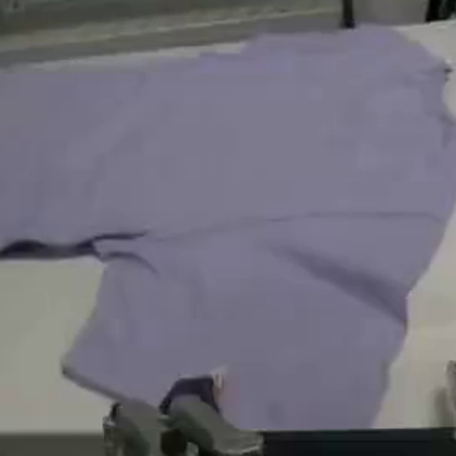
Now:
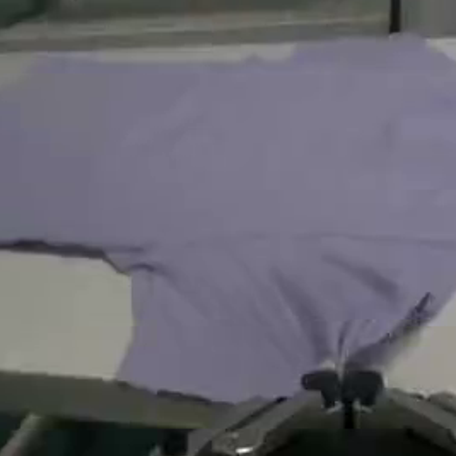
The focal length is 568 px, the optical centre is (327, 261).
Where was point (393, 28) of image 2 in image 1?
[347, 17]
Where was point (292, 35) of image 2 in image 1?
[244, 31]
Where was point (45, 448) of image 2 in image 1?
out of view
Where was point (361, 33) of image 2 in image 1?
[315, 24]
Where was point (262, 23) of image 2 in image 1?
[212, 21]
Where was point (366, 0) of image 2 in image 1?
out of view
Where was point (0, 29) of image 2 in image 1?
out of view
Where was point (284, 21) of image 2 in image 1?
[235, 18]
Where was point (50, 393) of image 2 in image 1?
out of view
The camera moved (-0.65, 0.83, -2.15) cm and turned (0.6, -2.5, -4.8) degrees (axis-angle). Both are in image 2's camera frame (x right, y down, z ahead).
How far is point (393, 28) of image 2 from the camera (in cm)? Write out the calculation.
In image 1: (347, 17)
Lens distortion: small
Without the rotation = (347, 17) rotated by (-0.6, 2.5, 4.8) degrees = (392, 27)
Disparity in x = 392 - 393 = -1 px, too small to triangulate
Depth ≈ 97.6 cm
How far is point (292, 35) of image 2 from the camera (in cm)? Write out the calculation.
In image 1: (244, 31)
Lens distortion: small
Without the rotation = (244, 31) rotated by (-0.6, 2.5, 4.8) degrees = (289, 34)
Disparity in x = 289 - 292 = -3 px, too small to triangulate
Depth ≈ 109.6 cm
